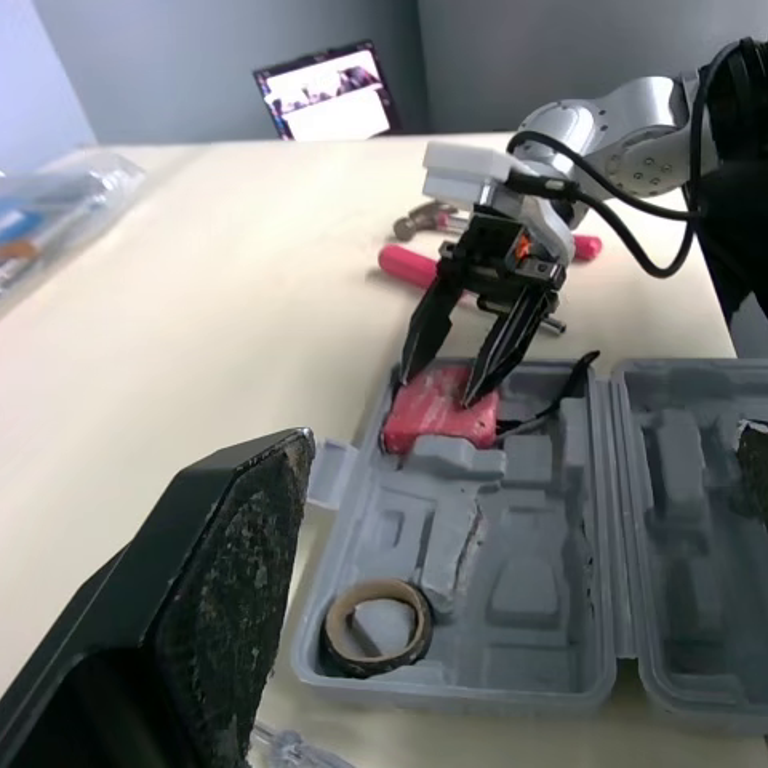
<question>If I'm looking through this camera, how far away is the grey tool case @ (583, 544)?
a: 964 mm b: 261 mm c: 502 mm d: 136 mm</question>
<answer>b</answer>
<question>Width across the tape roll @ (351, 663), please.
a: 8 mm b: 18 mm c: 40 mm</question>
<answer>c</answer>
